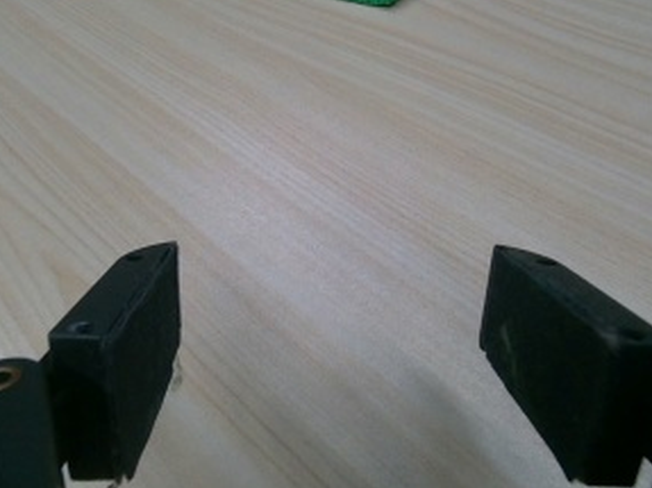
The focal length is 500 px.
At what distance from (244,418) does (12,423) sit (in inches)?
3.00

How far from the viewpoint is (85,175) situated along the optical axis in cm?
16.6

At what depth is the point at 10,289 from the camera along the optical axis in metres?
0.142

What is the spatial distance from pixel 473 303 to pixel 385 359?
0.029 m

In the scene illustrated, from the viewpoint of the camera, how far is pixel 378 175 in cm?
16.2

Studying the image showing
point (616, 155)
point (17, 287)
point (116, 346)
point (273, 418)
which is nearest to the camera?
point (116, 346)

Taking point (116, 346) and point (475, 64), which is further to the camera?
point (475, 64)

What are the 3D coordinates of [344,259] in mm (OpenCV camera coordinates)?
(5, 5, 145)

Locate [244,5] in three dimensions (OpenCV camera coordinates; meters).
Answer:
(-0.037, -0.109, 0.221)

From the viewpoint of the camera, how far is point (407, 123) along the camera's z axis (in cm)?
17.5

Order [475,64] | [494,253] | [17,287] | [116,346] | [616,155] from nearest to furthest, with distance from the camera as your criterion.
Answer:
1. [116,346]
2. [494,253]
3. [17,287]
4. [616,155]
5. [475,64]

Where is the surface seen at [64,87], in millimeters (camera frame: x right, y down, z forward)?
(-108, -65, 194)

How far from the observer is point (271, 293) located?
0.457 ft

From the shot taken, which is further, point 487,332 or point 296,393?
point 296,393

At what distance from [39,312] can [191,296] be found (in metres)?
0.045

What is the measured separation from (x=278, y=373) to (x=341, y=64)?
0.126 meters

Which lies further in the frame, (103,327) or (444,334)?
(444,334)

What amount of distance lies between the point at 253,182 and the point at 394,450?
0.299 feet

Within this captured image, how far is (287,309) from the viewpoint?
13.6cm

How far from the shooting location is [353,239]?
0.149m

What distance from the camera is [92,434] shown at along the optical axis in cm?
6.0

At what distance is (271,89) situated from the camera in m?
0.188

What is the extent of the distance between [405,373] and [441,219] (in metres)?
0.050
